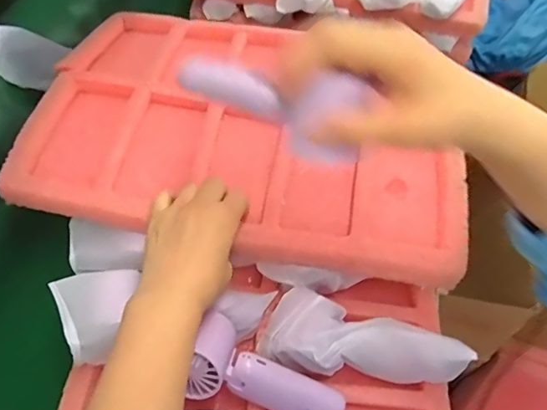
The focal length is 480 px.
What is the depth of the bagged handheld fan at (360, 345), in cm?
42.1
